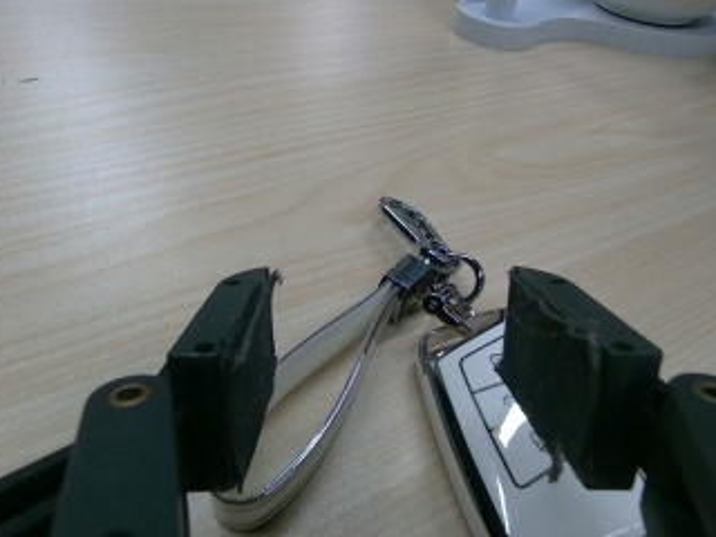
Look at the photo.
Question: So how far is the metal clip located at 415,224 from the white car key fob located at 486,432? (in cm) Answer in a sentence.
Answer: A string stretched from the metal clip located at 415,224 to the white car key fob located at 486,432 would measure 8.1 cm.

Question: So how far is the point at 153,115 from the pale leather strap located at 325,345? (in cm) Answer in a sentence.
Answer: A string stretched from the point at 153,115 to the pale leather strap located at 325,345 would measure 15.3 cm.

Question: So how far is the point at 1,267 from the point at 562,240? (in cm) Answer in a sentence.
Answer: A string stretched from the point at 1,267 to the point at 562,240 would measure 19.7 cm.

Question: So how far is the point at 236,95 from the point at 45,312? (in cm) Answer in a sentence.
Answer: A string stretched from the point at 236,95 to the point at 45,312 would measure 14.9 cm.

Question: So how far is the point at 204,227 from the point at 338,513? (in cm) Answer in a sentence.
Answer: A string stretched from the point at 204,227 to the point at 338,513 would measure 10.7 cm.

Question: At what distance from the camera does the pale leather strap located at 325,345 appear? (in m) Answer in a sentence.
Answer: Along the camera's viewing axis, the pale leather strap located at 325,345 is 0.134 m out.

